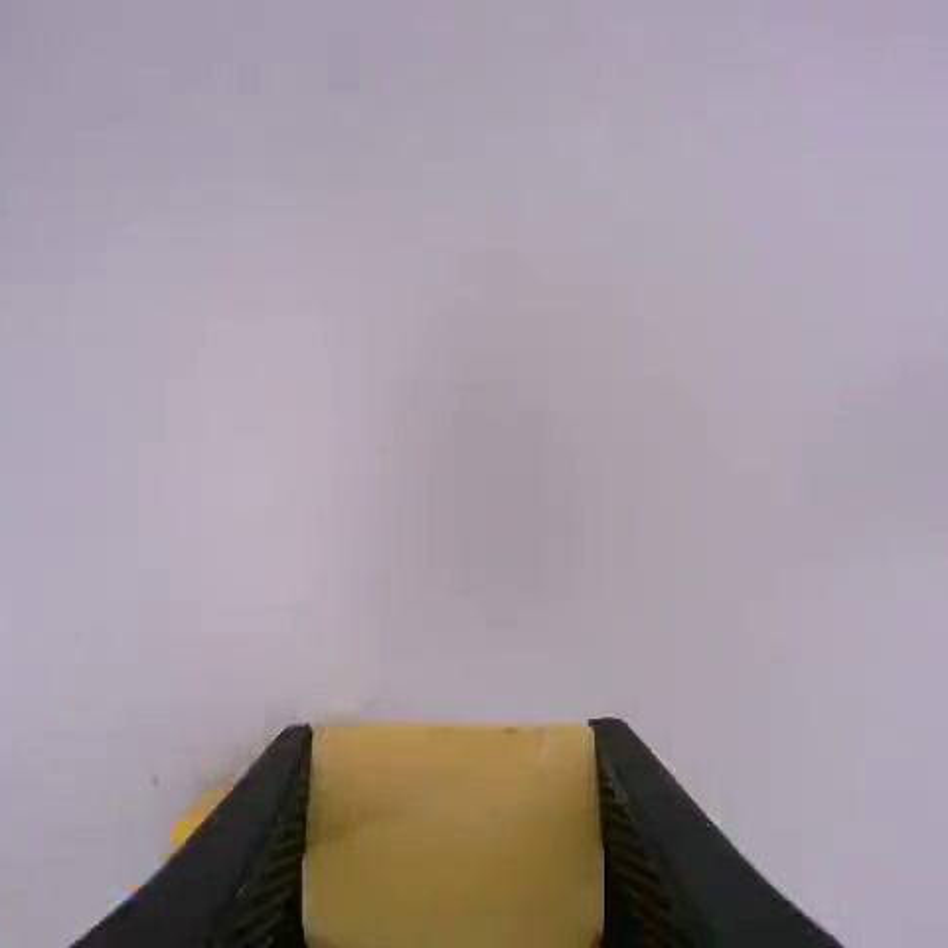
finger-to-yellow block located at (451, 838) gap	14 mm
